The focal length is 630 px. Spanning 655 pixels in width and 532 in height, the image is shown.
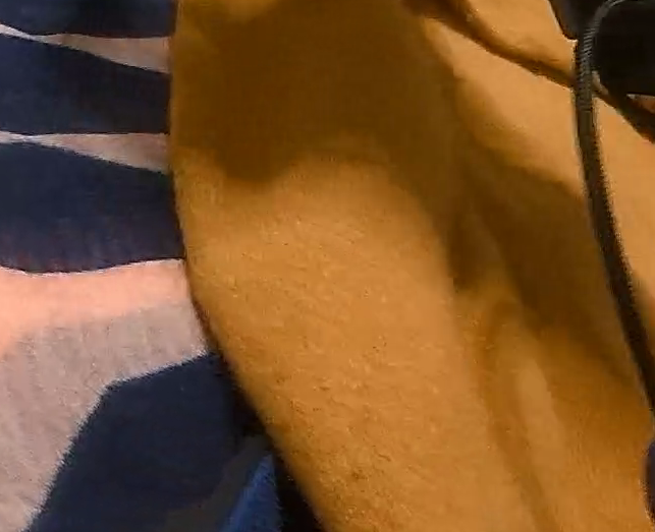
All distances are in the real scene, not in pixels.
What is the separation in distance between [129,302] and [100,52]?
73 mm

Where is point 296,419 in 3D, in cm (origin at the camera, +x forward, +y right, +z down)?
(11.1, -0.6, 2.7)

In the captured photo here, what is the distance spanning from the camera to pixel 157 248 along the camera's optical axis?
5.20 inches

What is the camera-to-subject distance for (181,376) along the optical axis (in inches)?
4.74

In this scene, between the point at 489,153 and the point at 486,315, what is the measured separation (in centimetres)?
6.5

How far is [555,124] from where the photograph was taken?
0.237m

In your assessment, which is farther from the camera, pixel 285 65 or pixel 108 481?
pixel 285 65

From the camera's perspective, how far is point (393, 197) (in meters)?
0.148

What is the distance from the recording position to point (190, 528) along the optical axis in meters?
0.090

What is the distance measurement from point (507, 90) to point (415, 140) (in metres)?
0.090

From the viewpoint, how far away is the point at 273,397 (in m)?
0.114

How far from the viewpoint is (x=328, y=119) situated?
15.5cm

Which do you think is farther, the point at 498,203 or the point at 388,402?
the point at 498,203

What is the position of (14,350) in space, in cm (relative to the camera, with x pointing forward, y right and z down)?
(10.3, -5.7, 1.4)

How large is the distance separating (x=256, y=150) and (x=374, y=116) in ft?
0.110

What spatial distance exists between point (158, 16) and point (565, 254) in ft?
0.477

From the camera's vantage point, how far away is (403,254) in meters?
0.139

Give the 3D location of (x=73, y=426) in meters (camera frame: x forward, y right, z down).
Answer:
(0.105, -0.047, 0.028)

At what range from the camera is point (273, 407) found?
11.3 centimetres

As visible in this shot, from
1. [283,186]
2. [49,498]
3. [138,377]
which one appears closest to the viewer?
[49,498]

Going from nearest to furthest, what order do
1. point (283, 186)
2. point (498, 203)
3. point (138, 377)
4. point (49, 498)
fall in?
point (49, 498) → point (138, 377) → point (283, 186) → point (498, 203)

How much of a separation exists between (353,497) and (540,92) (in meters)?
0.200

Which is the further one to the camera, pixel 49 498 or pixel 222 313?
pixel 222 313
